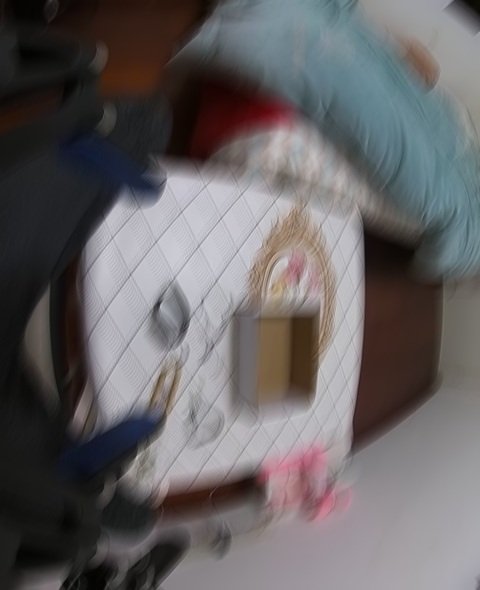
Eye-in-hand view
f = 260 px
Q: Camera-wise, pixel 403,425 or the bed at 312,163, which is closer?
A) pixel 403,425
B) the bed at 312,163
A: B)
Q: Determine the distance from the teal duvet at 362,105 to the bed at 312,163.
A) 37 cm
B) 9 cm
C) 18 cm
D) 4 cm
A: C)
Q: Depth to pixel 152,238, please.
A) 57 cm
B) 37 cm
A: B)
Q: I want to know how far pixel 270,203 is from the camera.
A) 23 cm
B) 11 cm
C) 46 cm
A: C)
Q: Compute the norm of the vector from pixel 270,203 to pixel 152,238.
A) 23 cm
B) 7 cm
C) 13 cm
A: A)
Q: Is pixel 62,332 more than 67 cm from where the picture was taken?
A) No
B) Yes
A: A)
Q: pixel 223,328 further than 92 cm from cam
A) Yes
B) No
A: B)
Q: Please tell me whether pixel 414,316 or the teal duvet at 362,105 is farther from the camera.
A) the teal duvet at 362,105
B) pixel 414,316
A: B)
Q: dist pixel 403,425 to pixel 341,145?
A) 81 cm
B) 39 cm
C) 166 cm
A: C)
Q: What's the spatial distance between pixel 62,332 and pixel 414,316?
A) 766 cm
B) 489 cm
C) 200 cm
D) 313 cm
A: C)
